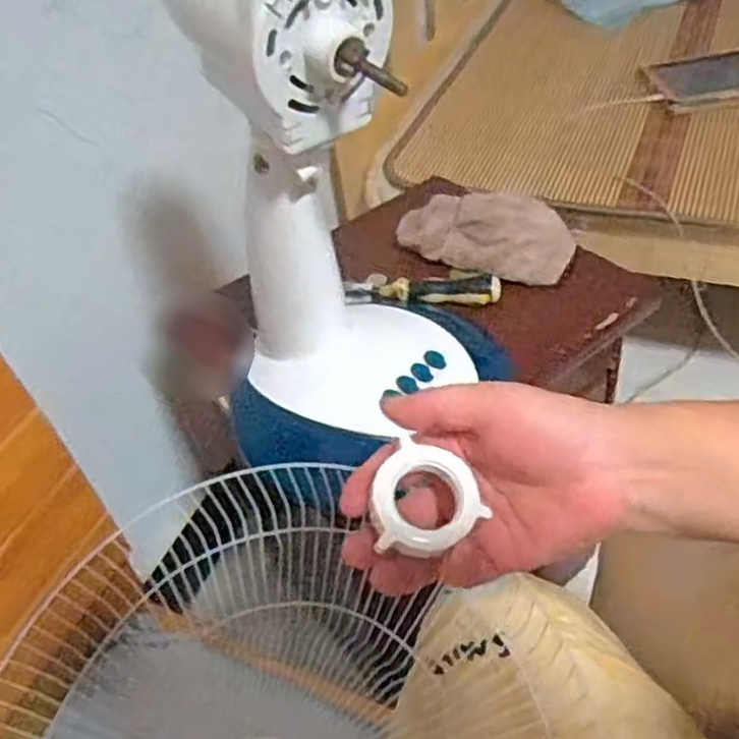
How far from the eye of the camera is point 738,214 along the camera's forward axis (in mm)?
951

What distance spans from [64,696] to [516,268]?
529mm

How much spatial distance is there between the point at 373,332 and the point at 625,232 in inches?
20.47

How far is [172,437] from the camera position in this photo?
3.330ft

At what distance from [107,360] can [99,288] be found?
9.0cm

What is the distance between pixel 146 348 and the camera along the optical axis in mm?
973

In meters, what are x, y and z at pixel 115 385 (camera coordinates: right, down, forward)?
(-0.320, 0.020, 0.966)

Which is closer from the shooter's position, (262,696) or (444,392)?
(444,392)

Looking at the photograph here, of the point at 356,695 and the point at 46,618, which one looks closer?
the point at 46,618

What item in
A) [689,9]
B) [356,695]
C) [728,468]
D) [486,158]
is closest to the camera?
[728,468]

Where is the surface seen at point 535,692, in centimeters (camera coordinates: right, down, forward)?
(9.2, 17.9, 42.4)

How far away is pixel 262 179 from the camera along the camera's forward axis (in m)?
0.541

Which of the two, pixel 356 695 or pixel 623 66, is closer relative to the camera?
pixel 356 695

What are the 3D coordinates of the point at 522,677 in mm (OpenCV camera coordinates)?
(87, 175, 435)

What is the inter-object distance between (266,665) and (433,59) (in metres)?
1.197

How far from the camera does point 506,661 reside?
1.476 ft

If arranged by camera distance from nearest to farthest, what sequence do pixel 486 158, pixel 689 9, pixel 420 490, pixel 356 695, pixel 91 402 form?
pixel 420 490 → pixel 356 695 → pixel 91 402 → pixel 486 158 → pixel 689 9

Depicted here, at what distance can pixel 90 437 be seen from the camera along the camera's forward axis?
3.148 ft

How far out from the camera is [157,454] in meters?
1.005

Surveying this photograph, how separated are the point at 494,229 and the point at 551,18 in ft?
2.902

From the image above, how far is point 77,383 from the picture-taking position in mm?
939

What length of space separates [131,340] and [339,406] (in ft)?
1.479

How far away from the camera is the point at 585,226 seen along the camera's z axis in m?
1.041
